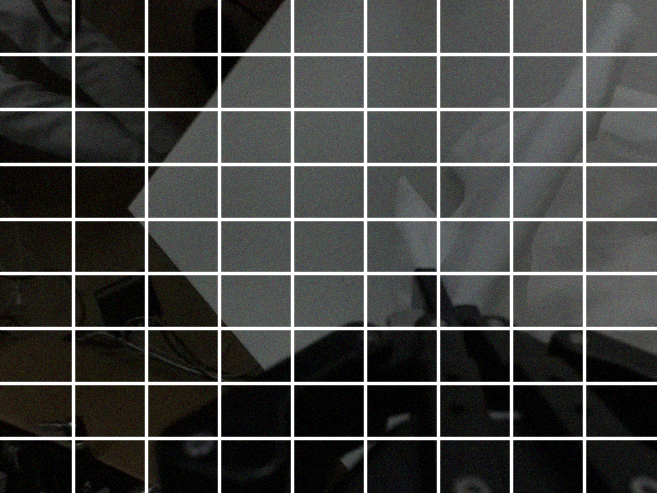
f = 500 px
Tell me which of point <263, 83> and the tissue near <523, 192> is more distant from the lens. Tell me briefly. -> Point <263, 83> is further.
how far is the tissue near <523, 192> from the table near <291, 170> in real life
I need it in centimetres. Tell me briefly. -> Roughly 34.8 centimeters in a straight line.
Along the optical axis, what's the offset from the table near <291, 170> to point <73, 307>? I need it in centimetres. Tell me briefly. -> Point <73, 307> is 106.5 centimeters farther back.
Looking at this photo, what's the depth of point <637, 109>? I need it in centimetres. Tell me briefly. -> 37.0 centimeters, roughly.
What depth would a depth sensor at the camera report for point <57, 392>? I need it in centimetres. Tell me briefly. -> 107.4 centimeters, roughly.
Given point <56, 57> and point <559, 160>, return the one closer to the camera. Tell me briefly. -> point <559, 160>
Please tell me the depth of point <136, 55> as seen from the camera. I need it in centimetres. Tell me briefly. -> Estimated at 146.3 centimeters.
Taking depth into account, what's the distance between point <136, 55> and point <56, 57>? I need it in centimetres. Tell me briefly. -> It's about 45.0 centimeters.
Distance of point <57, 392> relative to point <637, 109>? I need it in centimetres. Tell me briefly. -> Straight line: 114.1 centimeters.
